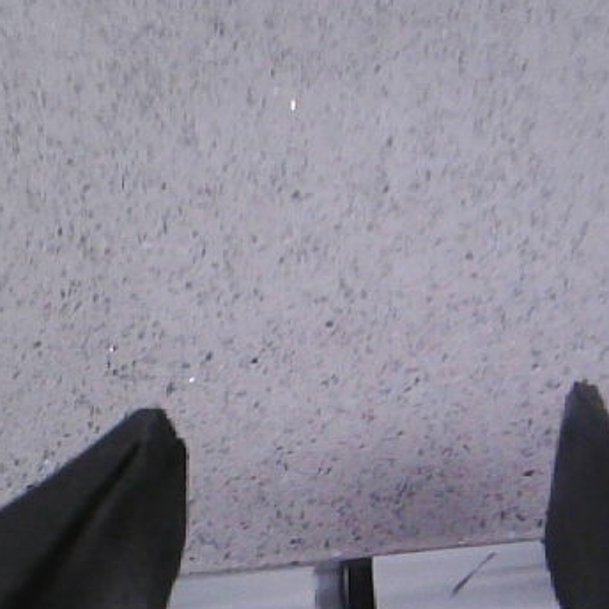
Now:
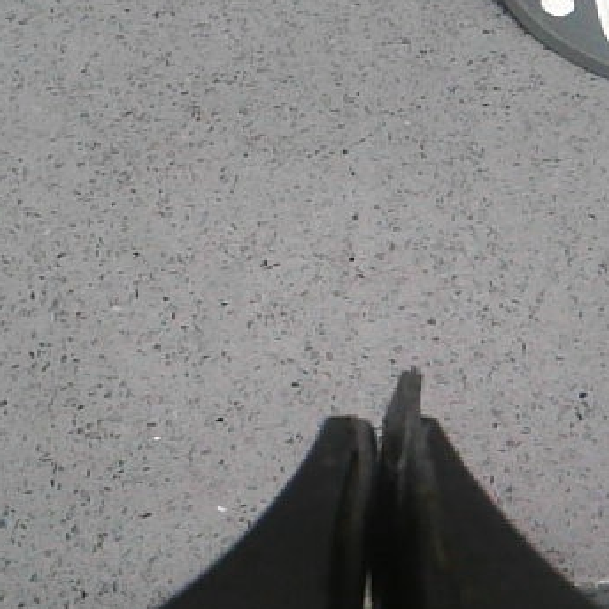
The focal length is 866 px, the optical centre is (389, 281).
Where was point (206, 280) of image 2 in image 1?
[235, 213]
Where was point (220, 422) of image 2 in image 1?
[254, 363]
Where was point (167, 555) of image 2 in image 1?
[207, 496]
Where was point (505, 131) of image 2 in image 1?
[550, 42]
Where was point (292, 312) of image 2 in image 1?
[325, 247]
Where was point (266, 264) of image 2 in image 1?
[297, 195]
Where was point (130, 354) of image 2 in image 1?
[161, 293]
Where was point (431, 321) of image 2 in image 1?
[469, 256]
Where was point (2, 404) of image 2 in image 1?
[36, 345]
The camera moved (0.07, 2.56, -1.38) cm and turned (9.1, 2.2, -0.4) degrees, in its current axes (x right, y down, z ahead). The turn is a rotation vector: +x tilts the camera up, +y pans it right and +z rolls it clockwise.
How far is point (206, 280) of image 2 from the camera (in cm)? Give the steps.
In image 1: (235, 213)
Lens distortion: small
Corrected for the turn = (235, 213) rotated by (-9.1, -2.2, 0.4) degrees = (200, 350)
Parallax in y = 350 - 280 = 70 px
Pixels from centre = 350 - 281 = 69 px
Depth = (focal length · move down - pixels from centre · move ahead) / parallax = (866 · 2.56 - 69 · (-1.38)) / 70 = (2216.96 - (-95.22)) / 70 = 2312.18 / 70 = 33.0 cm
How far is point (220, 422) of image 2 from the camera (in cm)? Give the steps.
In image 1: (254, 363)
Lens distortion: small
Corrected for the turn = (254, 363) rotated by (-9.1, -2.2, 0.4) degrees = (214, 505)
Parallax in y = 505 - 422 = 83 px
Pixels from centre = 505 - 281 = 224 px
Depth = (focal length · move down - pixels from centre · move ahead) / parallax = (866 · 2.56 - 224 · (-1.38)) / 83 = (2216.96 - (-309.12)) / 83 = 2526.08 / 83 = 30.4 cm
